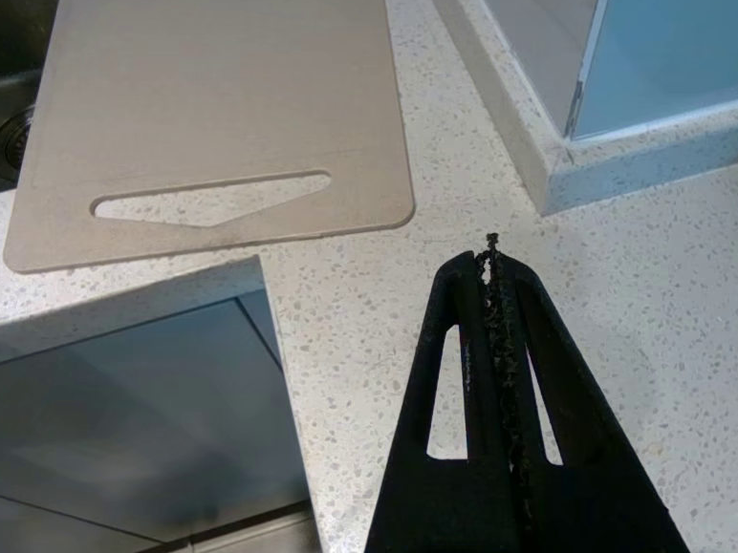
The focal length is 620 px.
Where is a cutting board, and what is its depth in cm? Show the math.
Location: (221, 84)
Edges: (34, 113), (393, 69)
Span in the image = sqrt((393 - 34)^2 + (113 - 69)^2) = 362 px
True span ≈ 23.7 cm
Depth = focal length * true span / span in the image = 620 * 23.7 / 362 = 40.6 cm
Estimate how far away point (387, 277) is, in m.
0.335
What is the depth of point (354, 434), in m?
0.294
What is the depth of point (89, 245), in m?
0.354
